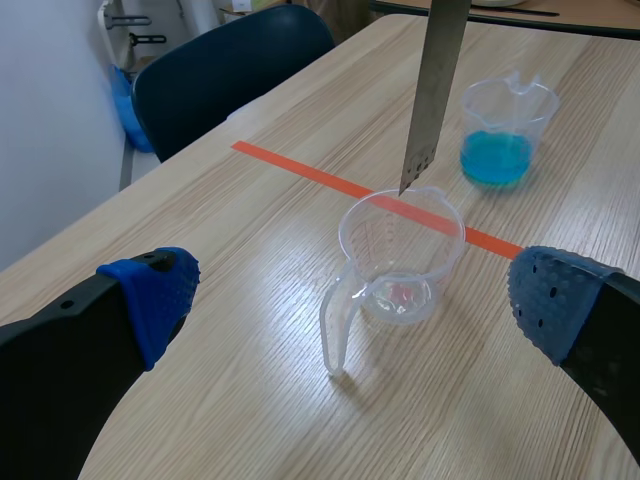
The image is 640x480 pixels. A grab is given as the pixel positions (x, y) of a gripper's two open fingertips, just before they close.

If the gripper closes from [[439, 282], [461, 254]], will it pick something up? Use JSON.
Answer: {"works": false, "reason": "too_narrow"}

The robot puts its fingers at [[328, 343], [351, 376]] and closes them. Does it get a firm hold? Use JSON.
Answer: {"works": false, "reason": "finger_hits_object"}

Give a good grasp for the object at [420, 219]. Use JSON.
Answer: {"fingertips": [[421, 276], [432, 304]]}

